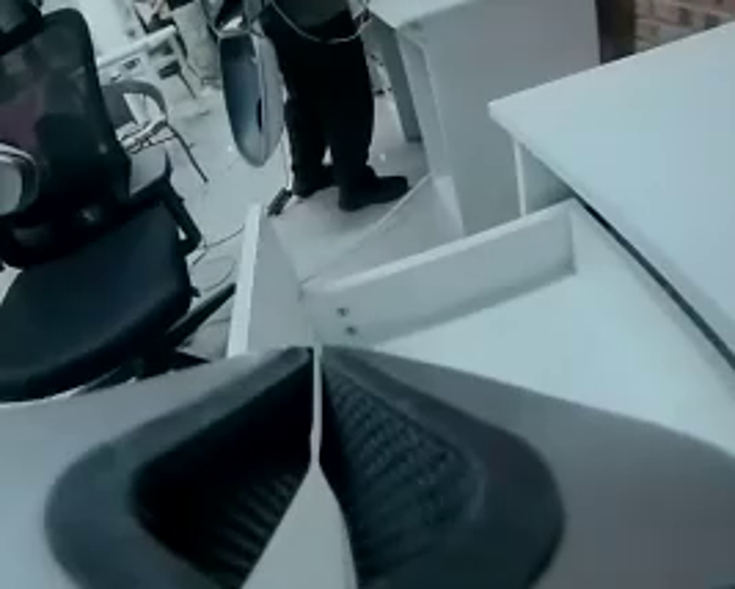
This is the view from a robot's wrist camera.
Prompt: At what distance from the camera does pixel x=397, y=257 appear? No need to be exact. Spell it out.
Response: one hundred thirty-five centimetres

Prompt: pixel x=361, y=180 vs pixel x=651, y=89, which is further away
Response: pixel x=361, y=180

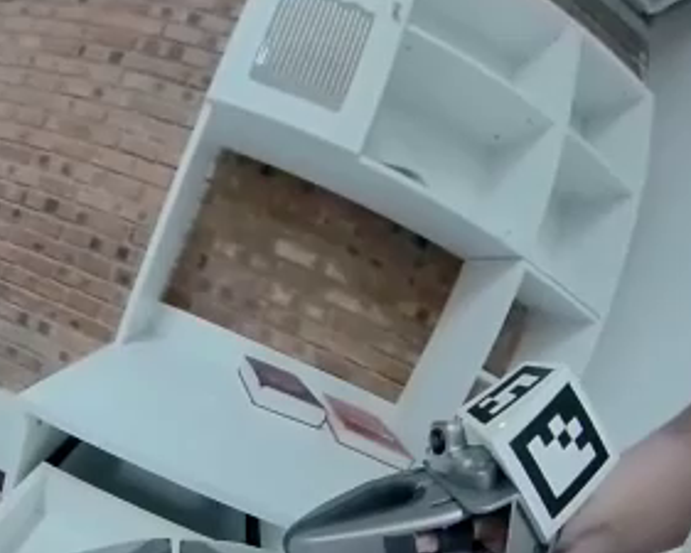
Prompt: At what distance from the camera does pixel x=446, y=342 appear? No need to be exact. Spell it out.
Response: ninety-six centimetres

